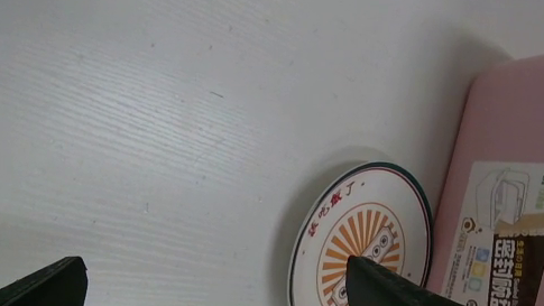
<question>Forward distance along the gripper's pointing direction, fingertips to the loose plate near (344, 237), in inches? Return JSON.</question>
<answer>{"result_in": 5.5}</answer>
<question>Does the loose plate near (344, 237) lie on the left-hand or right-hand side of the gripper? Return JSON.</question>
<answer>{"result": "right"}</answer>
